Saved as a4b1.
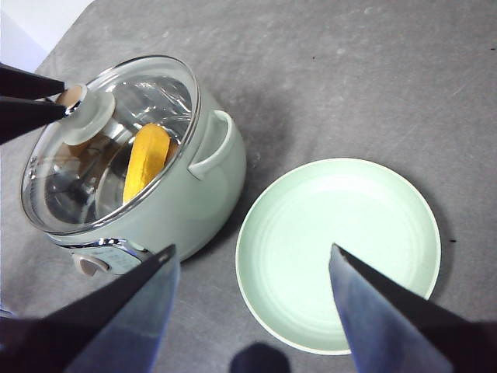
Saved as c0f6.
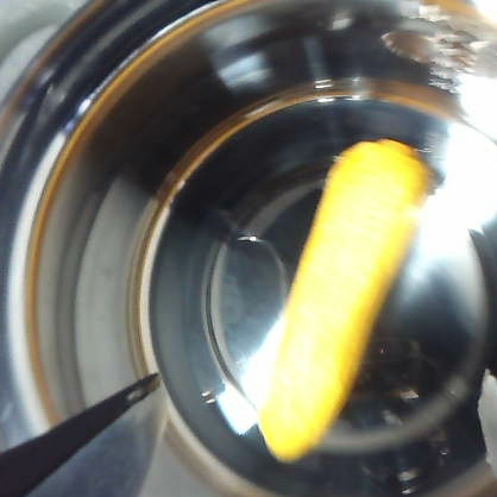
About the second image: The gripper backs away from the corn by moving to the left.
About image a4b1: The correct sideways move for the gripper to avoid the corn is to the right.
